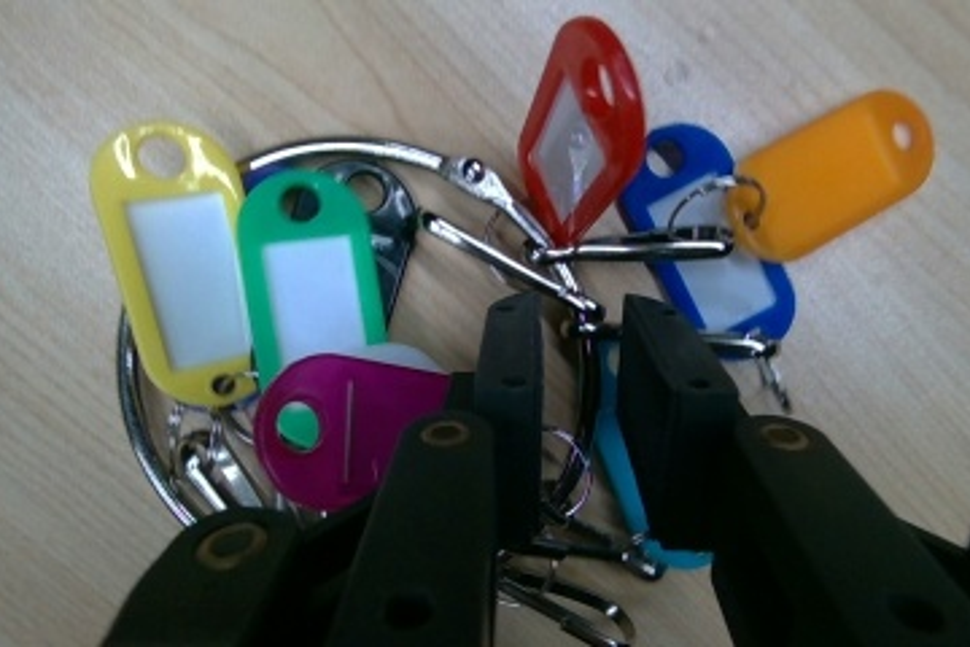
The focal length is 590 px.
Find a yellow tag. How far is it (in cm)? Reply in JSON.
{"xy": [176, 265], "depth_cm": 9.7}
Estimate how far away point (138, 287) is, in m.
0.095
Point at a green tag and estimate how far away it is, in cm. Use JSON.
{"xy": [311, 276], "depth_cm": 10.0}
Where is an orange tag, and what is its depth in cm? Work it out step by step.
Pixel: (831, 168)
Edge pixels: (802, 127), (858, 225)
Span in the image = √((858 − 802)² + (225 − 127)²) = 113 px
Real span ≈ 2.2 cm
Depth = focal length × real span ÷ span in the image = 590 × 2.2 ÷ 113 = 11.5 cm
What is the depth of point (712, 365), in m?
0.076
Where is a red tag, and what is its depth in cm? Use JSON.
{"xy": [583, 128], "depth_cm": 7.8}
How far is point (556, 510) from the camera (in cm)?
11.0
